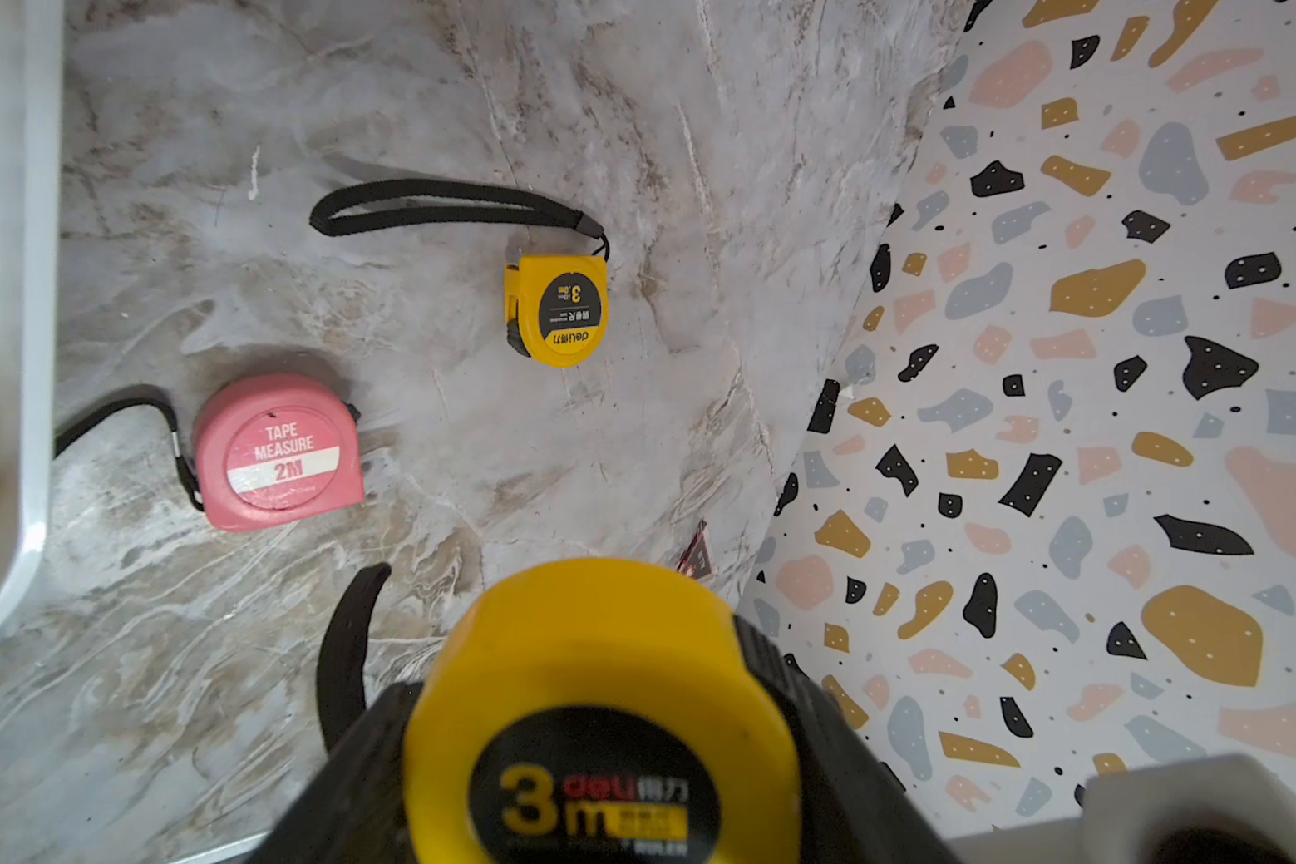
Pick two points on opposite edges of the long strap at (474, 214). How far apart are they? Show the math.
Actual size ~ 13.8 cm
Edge pixels: (318, 202), (601, 225)
Size in pixels = sqrt((601 - 318)**2 + (225 - 202)**2) = 284 px
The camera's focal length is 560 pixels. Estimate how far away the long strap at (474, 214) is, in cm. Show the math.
Depth = focal length * actual size / size in pixels = 560 * 13.8 / 284 = 27.2 cm
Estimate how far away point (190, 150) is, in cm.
19.4
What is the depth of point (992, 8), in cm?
53.1
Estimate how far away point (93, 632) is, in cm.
22.2
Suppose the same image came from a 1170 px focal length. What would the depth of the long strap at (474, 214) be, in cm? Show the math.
Depth = focal length * actual size / size in pixels = 1170 * 13.8 / 284 = 56.9 cm
